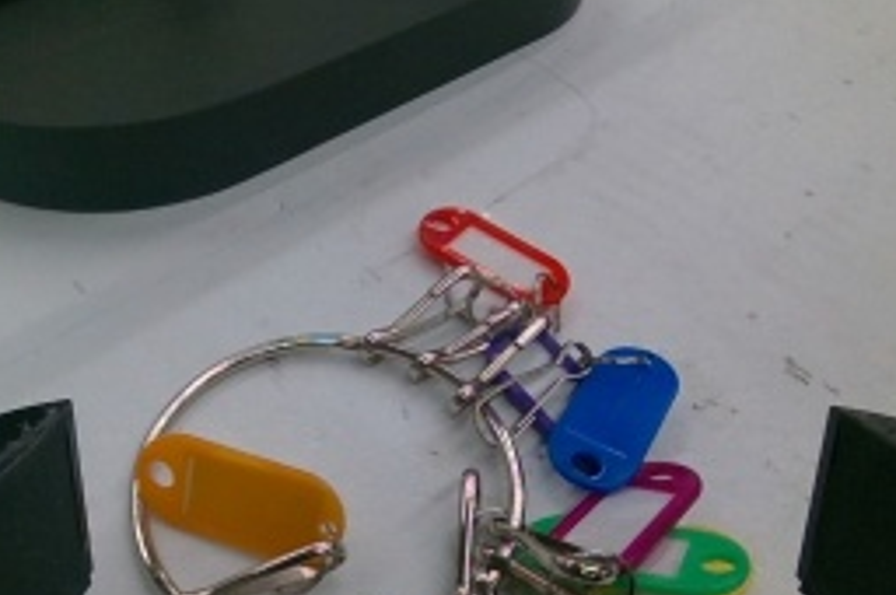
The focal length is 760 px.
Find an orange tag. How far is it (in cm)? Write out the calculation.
Pixel: (236, 498)
Edge pixels: (136, 464), (342, 533)
Size in the image = √((342 - 136)² + (533 - 464)²) = 217 px
Real size ≈ 4.9 cm
Distance from the camera = focal length × real size / size in the image = 760 × 4.9 / 217 = 17.2 cm
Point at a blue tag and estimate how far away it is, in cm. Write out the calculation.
Pixel: (621, 400)
Edge pixels: (572, 396), (652, 439)
Size in the image = √((652 - 572)² + (439 - 396)²) = 91 px
Real size ≈ 2.2 cm
Distance from the camera = focal length × real size / size in the image = 760 × 2.2 / 91 = 18.4 cm
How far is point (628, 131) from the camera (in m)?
0.271
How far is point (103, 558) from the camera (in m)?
0.165
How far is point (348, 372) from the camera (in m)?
0.199
